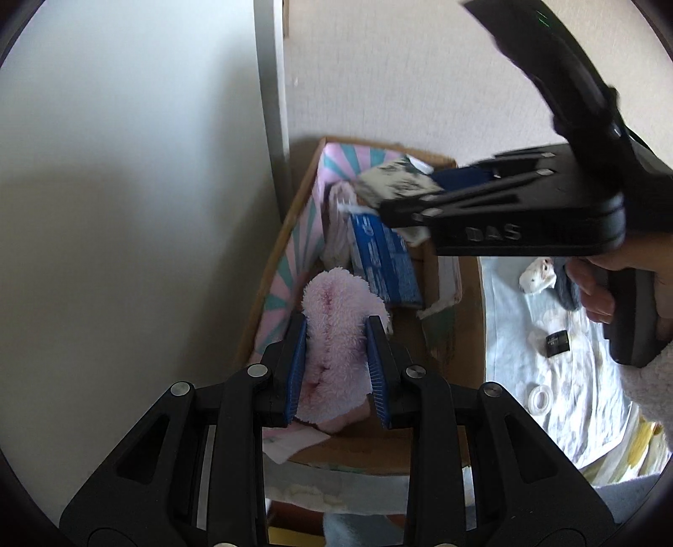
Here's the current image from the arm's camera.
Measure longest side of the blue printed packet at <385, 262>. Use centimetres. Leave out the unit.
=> 12.0
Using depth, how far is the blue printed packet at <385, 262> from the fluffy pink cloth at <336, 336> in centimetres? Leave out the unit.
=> 19.7
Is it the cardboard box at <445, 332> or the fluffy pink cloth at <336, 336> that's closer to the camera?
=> fluffy pink cloth
